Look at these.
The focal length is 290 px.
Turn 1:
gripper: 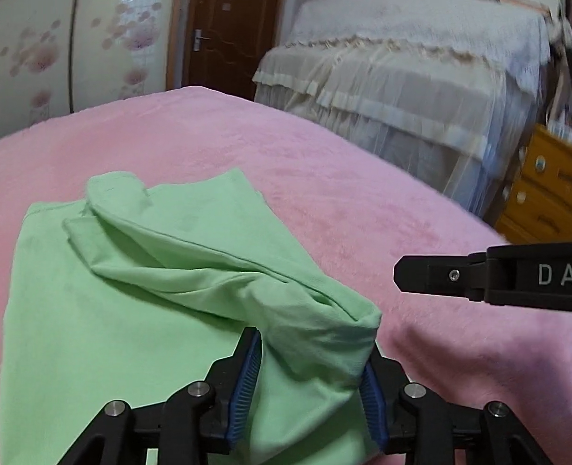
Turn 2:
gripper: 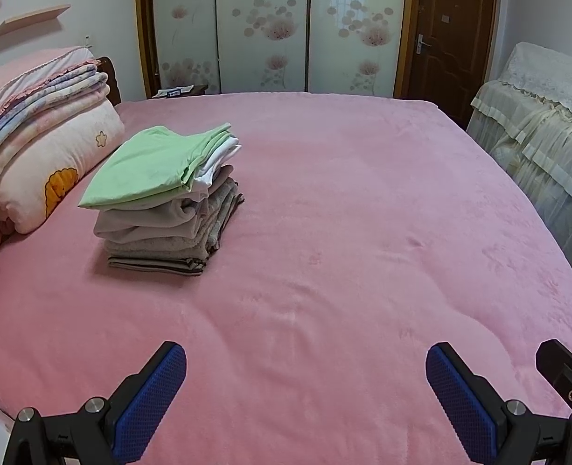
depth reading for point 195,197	43.0 centimetres.
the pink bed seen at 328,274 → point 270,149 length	54.1 centimetres.
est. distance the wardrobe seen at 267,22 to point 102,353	226.8 centimetres.
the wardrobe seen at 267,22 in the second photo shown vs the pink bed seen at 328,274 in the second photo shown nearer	The pink bed.
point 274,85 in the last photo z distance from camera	209.4 centimetres.
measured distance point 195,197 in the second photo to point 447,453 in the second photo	50.7 centimetres.
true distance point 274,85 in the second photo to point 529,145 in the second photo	184.3 centimetres.
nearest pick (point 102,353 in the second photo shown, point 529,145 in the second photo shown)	Point 102,353 in the second photo shown.
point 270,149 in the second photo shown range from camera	88.5 centimetres.
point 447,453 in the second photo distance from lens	23.3 centimetres.
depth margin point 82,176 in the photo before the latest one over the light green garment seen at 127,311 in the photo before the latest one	18.0 centimetres.
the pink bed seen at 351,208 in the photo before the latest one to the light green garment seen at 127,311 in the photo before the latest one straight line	23.1 centimetres.
